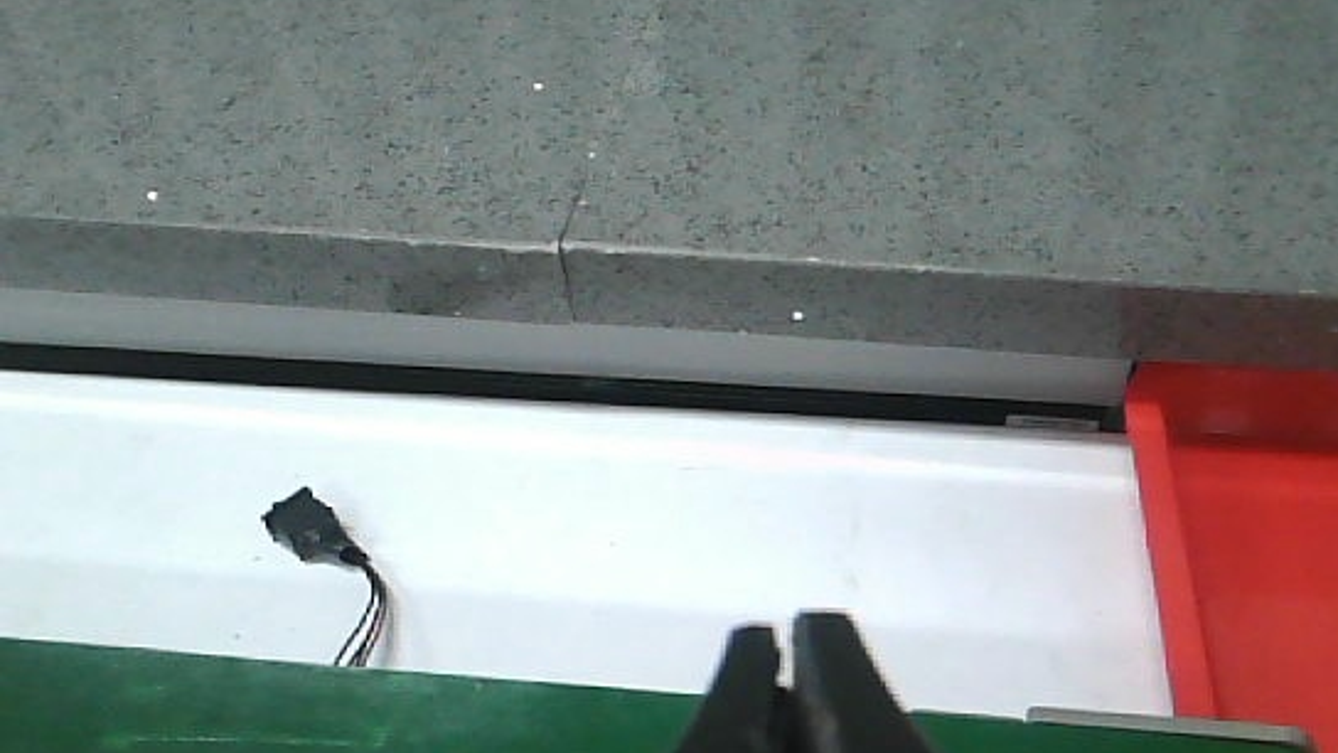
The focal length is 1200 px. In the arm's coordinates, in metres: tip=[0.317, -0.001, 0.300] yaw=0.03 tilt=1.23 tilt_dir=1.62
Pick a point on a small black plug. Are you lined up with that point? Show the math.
Small black plug: at (303, 522)
Going straight down, the gripper lands: below the image
Offset right in the image ≈ -0.203 m
Offset up in the image ≈ 0.260 m
Image right, in the arm's axes = (cos(yaw), sin(yaw)) = (cos(0.03), sin(0.03)) = (1.000, 0.030)
Image up, in the arm's axes = (-sin(yaw), cos(yaw)) = (-0.030, 1.000)
Move = offset right * image right + offset up * image up = -0.203 * (1.000, 0.030) + 0.260 * (-0.030, 1.000) = (-0.211, 0.254) m
Goal = tip + move = (0.317, -0.001) + (-0.211, 0.254) = (0.106, 0.253) m
Distance to move = sqrt((-0.211)^2 + 0.254^2) = 0.330 m
Lined up (within 0.02 m)? 0.330 >= 0.02, so no
